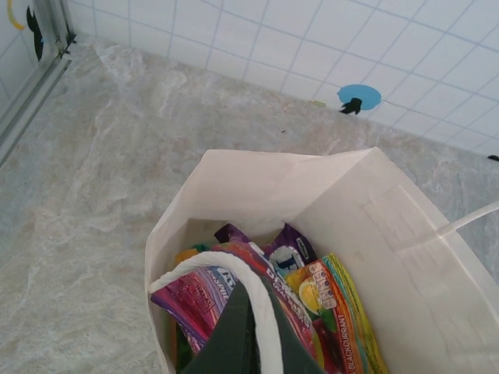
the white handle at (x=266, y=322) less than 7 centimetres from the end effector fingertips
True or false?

True.

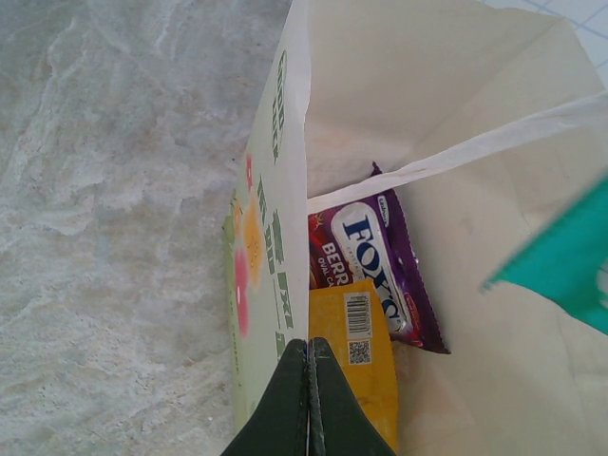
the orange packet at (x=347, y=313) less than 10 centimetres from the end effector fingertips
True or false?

False.

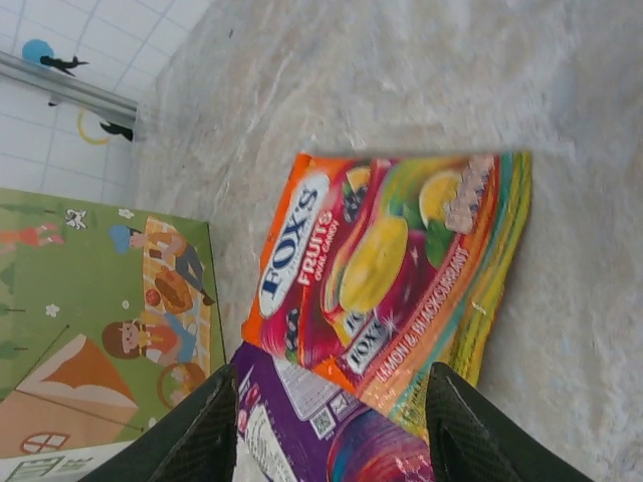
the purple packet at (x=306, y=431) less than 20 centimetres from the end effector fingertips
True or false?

True.

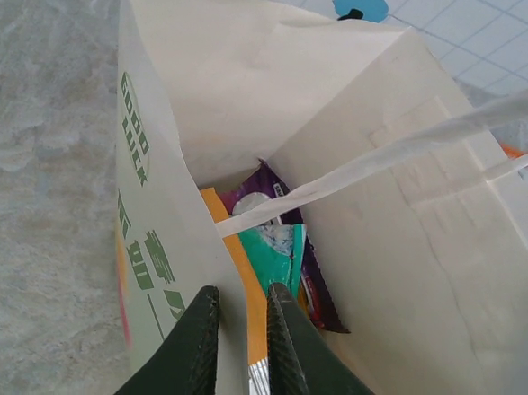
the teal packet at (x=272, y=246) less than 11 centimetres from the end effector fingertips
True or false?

False.

